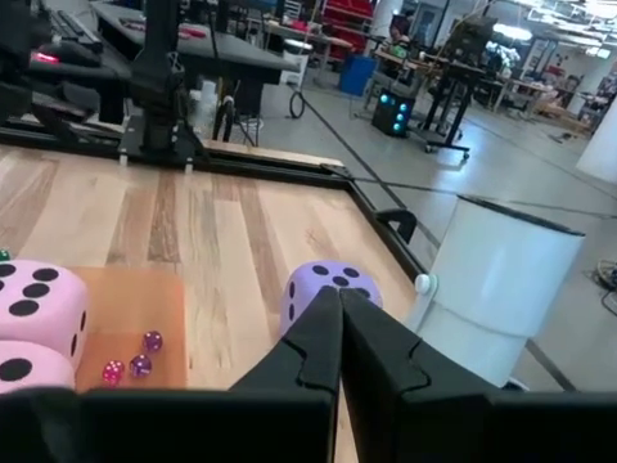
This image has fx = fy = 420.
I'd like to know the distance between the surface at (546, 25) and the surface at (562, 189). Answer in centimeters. 217.8 cm.
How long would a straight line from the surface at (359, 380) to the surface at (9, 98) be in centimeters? 40.3 cm.
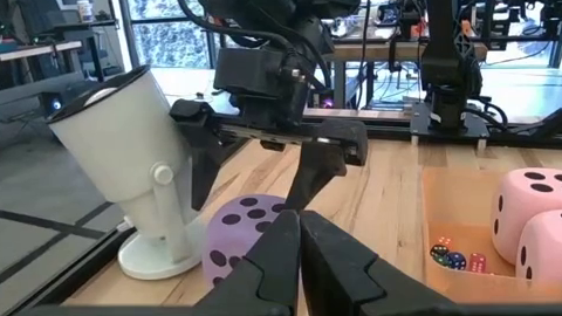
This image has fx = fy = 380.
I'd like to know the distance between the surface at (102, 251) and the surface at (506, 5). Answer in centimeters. 238.4 cm.
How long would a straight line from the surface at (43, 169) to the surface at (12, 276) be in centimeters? 140.2 cm.
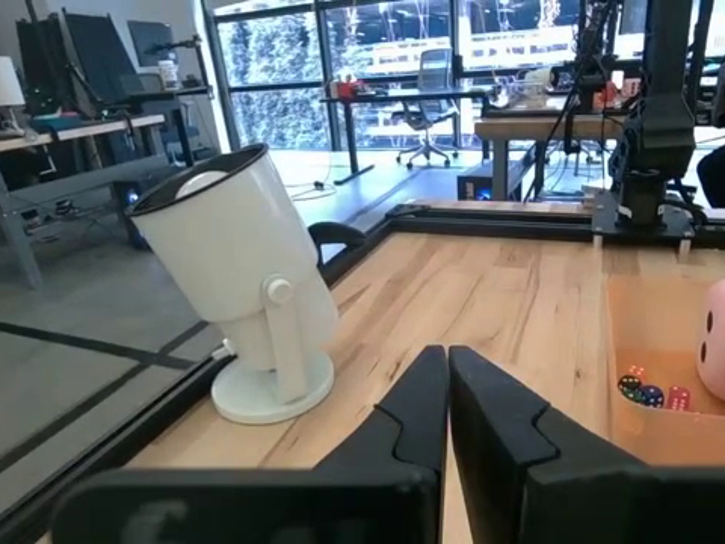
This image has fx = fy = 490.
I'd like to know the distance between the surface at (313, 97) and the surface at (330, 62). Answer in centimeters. 39.5 cm.
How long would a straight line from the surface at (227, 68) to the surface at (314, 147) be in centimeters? 123.8 cm.
